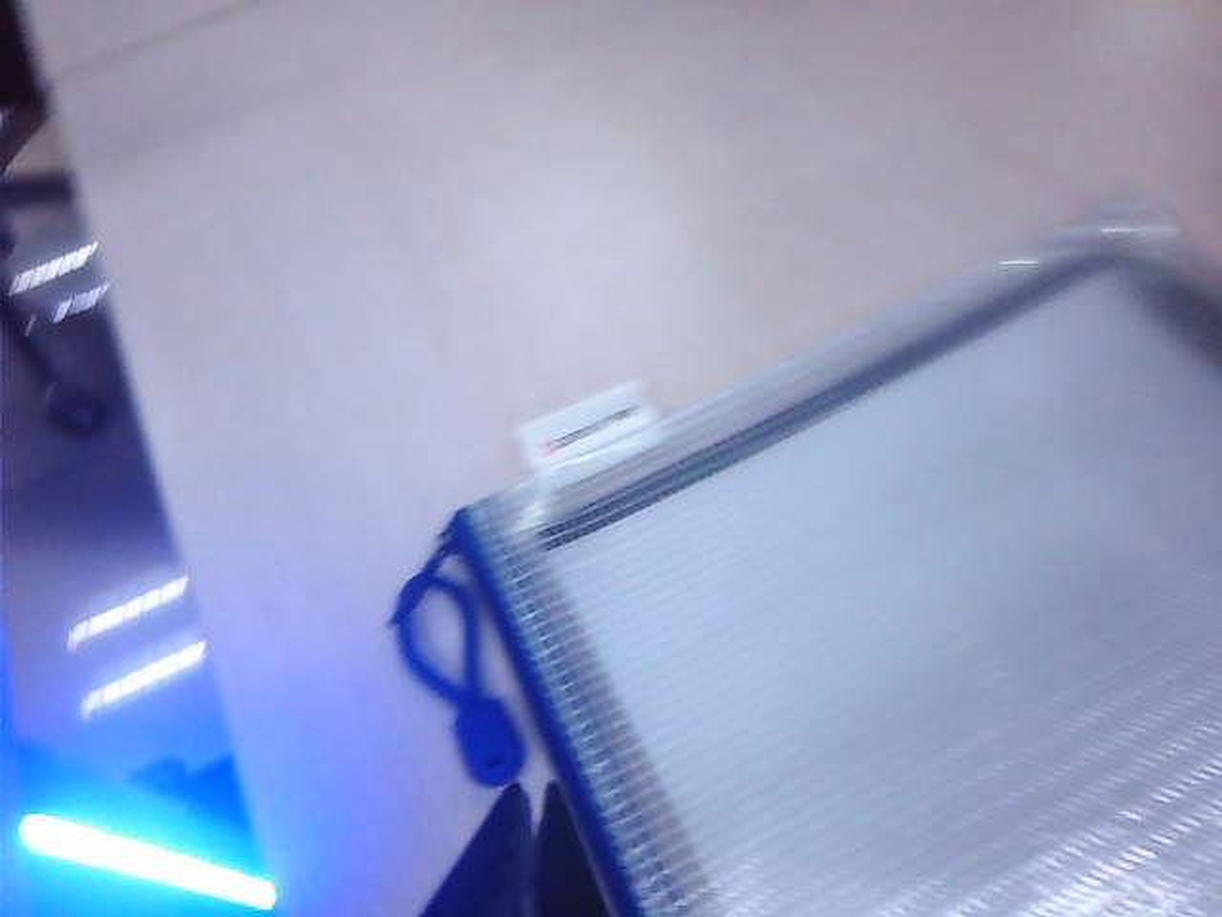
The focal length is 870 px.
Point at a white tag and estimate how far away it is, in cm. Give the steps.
Location: (617, 415)
Edges: (525, 460), (654, 408)
Span in pixels = √((654 − 525)² + (460 − 408)²) = 139 px
Physical span ≈ 4.2 cm
Distance from the camera = focal length × physical span ÷ span in pixels = 870 × 4.2 ÷ 139 = 26.3 cm
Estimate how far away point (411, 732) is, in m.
0.23
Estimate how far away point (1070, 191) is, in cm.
28.5
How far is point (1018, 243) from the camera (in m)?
0.28
